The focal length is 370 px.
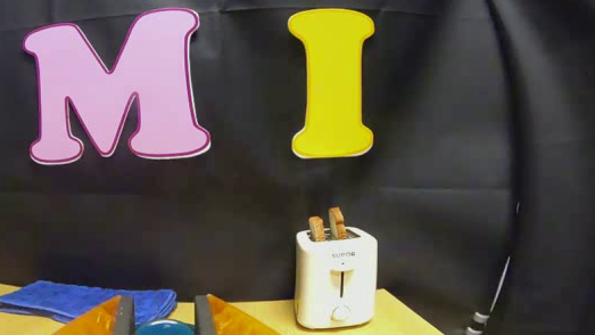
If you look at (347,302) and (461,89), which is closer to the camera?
(347,302)

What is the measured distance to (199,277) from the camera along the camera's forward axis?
733 mm

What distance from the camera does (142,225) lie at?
69.1 centimetres

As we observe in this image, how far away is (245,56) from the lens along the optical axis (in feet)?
2.204

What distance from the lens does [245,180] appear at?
2.302 feet

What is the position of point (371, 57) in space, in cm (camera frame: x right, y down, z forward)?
(15.8, -23.3, 68.6)

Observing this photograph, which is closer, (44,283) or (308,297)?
(308,297)

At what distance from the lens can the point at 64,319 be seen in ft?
1.825

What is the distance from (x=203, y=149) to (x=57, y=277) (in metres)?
0.496

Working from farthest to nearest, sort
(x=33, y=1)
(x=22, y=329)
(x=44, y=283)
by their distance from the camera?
(x=44, y=283) → (x=33, y=1) → (x=22, y=329)

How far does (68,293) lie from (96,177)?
1.050 ft

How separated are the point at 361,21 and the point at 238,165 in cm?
40.9

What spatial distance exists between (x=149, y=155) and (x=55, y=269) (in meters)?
0.399

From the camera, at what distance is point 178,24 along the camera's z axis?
65.1cm

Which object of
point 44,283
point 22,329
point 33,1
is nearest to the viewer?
point 22,329

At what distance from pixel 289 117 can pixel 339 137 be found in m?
0.105

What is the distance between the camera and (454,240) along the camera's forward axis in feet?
2.286

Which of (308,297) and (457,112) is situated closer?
(308,297)

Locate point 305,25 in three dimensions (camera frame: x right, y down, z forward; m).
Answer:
(0.032, -0.306, 0.670)

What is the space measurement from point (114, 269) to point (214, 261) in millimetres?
226

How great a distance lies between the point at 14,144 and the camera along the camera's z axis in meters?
0.610

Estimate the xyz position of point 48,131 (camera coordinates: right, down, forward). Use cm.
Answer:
(-50.8, -8.1, 62.3)

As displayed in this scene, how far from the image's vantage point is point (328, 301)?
0.550m
